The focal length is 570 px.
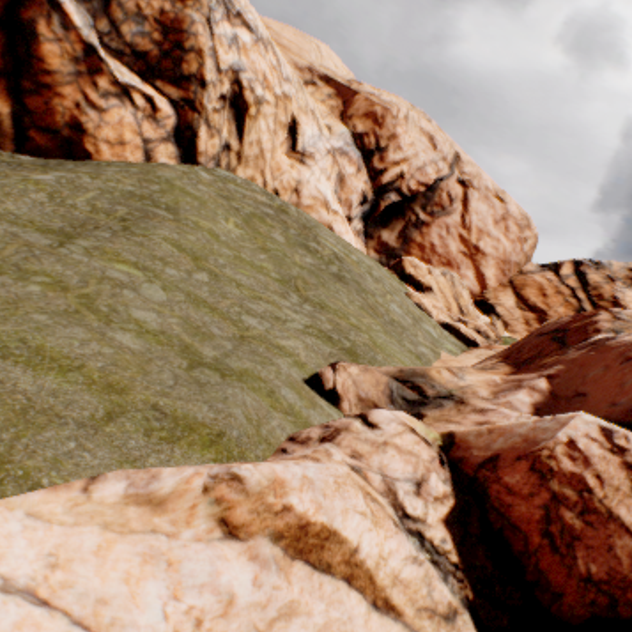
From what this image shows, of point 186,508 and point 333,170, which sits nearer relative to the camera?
point 186,508

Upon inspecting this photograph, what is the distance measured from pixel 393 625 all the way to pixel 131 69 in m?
30.8

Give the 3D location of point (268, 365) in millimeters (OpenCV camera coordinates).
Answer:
(-1197, 1270, 14310)

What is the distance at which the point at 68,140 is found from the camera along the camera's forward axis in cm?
2803

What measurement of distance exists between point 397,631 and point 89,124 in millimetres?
27721

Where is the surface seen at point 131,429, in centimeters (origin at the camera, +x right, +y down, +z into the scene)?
(-311, 193, 958)

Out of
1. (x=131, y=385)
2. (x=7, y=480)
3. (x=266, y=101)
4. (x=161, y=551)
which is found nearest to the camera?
(x=161, y=551)

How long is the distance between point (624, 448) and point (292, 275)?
15.5 metres

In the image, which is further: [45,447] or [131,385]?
[131,385]

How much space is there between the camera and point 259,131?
37275 mm

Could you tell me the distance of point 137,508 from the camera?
285 inches

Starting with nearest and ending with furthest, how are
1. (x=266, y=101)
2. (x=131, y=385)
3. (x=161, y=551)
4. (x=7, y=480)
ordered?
1. (x=161, y=551)
2. (x=7, y=480)
3. (x=131, y=385)
4. (x=266, y=101)

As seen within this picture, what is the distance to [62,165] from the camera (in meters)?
25.8

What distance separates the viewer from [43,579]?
18.5 ft

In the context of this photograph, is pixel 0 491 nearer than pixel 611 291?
Yes

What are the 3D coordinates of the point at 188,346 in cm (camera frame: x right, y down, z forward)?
(-305, 74, 1363)

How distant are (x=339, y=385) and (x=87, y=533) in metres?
8.97

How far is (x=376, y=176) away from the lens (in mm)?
51834

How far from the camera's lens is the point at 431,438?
1152cm

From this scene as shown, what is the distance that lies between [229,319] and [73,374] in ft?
20.7

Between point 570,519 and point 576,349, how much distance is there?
25.5 feet

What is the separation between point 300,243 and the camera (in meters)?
28.4

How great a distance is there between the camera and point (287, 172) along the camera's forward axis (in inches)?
1650
